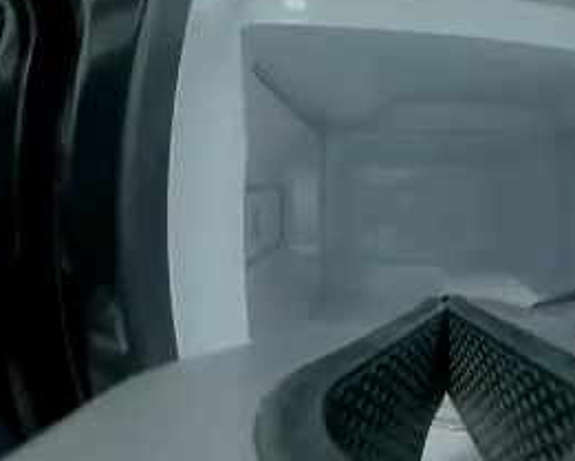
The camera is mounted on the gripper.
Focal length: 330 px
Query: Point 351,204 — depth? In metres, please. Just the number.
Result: 0.378
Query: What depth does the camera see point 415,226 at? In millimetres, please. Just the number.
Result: 369
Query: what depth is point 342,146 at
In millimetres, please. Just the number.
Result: 362
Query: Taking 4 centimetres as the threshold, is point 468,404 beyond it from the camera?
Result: yes
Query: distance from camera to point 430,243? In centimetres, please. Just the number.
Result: 36.9
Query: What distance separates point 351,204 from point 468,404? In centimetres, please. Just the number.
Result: 29.9
